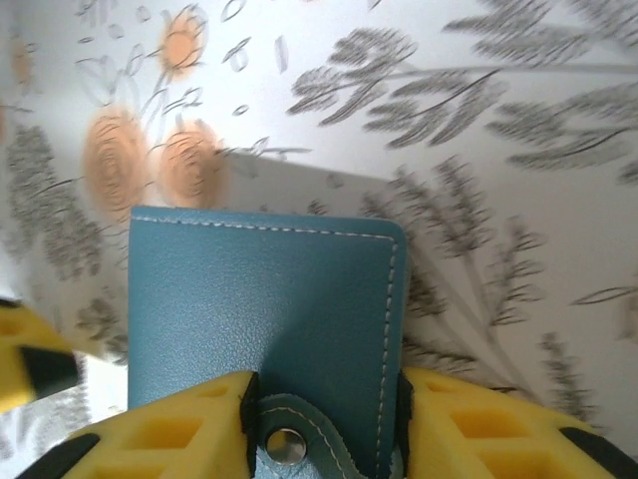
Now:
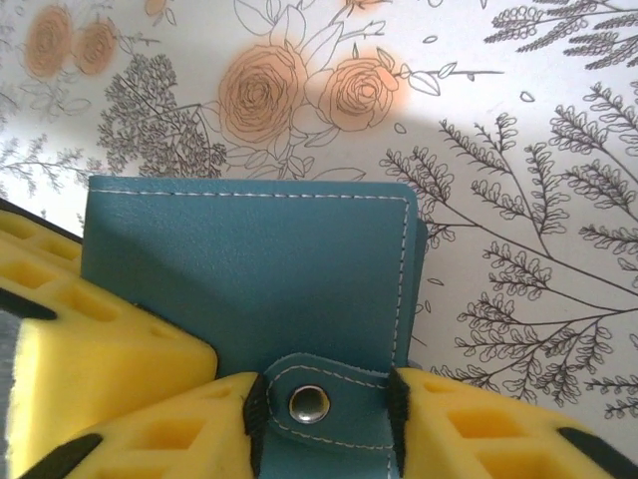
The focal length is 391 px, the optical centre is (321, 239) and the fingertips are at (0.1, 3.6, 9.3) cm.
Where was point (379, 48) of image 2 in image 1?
[200, 120]
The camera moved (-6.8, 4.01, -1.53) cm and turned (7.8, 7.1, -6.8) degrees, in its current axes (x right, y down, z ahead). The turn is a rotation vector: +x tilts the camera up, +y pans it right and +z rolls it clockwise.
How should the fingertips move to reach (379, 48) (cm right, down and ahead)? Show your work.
Match in image 1: (200, 120)
Lens distortion: small
Corrected for the turn = (200, 120) rotated by (-7.8, -7.1, 6.8) degrees = (162, 156)
Disparity in x = 162 − 379 = -217 px
Pixels from centre = 162 − 321 = -159 px
Depth = (focal length × move right − pixels from centre × move ahead) / disparity = (391 × (-6.8) − (-159) × (-1.53)) / (-217) = (-2658.8 − 243.27) / (-217) = -2902.07 / (-217) = 13.4 cm
Right of the camera = (x − centre x) × depth / focal length = (379 − 321) × 13.4 / 391 = 2.0 cm
Down from the camera = (y − centre y) × depth / focal length = (48 − 239) × 13.4 / 391 = -6.5 cm
From the fingertips = (right, down, depth) − fingertips = (2.0, -6.5, 13.4) − (0.1, 3.6, 9.3) = (1.9, -10.1, 4.1) cm
Is that point where the fingertips would close? no
